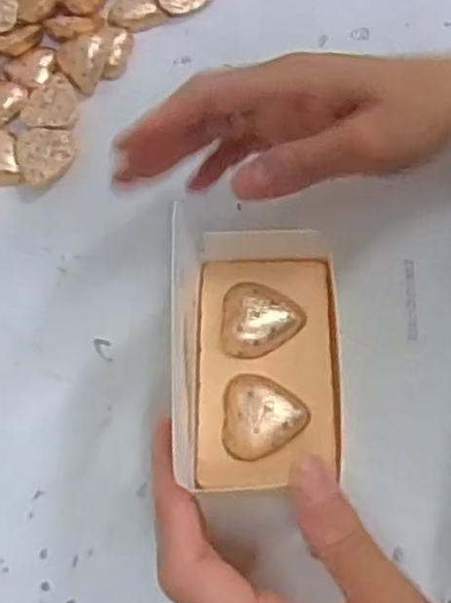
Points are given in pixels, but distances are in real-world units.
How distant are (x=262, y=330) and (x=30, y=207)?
0.484 ft

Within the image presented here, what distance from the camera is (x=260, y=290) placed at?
326mm

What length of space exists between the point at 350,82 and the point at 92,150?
156 millimetres

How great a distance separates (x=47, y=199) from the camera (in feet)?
1.250

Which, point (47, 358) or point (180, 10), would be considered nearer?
point (47, 358)

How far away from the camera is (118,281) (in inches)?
14.45

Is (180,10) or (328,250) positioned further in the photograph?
(180,10)

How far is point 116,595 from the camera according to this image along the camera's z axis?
32.8 cm

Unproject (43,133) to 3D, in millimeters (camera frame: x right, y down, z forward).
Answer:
(-98, -91, 387)

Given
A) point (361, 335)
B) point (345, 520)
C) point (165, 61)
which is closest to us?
point (345, 520)

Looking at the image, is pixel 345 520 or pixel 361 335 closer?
pixel 345 520

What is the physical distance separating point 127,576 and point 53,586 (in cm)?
3.0

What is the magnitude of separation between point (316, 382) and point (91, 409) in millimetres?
106

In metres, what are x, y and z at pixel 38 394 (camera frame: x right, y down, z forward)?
(-0.086, 0.040, 0.356)

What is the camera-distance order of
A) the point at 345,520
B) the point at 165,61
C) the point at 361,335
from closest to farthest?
the point at 345,520, the point at 361,335, the point at 165,61

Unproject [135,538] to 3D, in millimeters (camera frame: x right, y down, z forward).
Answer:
(-37, 96, 335)

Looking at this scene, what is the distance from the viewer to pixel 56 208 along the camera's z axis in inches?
14.94

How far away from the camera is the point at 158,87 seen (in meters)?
0.397

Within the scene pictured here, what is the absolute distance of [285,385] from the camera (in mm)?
318

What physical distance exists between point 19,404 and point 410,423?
0.581ft

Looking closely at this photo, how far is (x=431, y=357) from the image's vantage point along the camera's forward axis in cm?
34.0

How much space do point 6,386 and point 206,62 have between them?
20.0 centimetres

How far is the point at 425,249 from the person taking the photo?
35.6 centimetres
